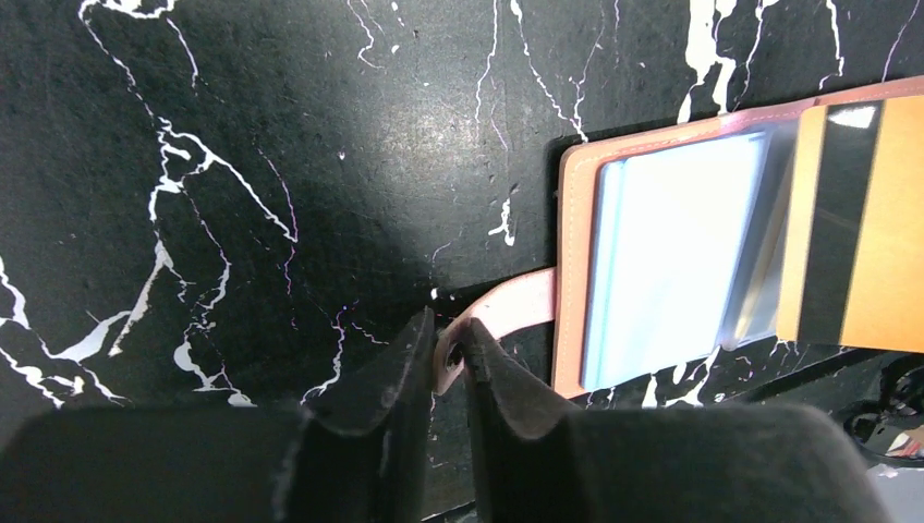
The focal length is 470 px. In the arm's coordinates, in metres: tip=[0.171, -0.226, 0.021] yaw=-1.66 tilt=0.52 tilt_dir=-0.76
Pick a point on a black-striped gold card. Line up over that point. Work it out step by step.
Black-striped gold card: pixel (851, 291)
Where the gripper would land: (439, 311)
Offset right in the picture ≈ 0.128 m
Offset up in the picture ≈ 0.006 m
Picture right, in the arm's axes = (cos(yaw), sin(yaw)) = (cos(-1.66), sin(-1.66)) = (-0.089, -0.996)
Picture up, in the arm's axes = (-sin(yaw), cos(yaw)) = (0.996, -0.089)
Move = offset right * picture right + offset up * picture up = 0.128 * (-0.089, -0.996) + 0.006 * (0.996, -0.089) = (-0.005, -0.128) m
Goal = tip + move = (0.171, -0.226) + (-0.005, -0.128) = (0.166, -0.354) m
Length of the move = sqrt((-0.005)^2 + (-0.128)^2) = 0.128 m
Lined up before the move (within 0.02 m)? 0.128 >= 0.02, so no
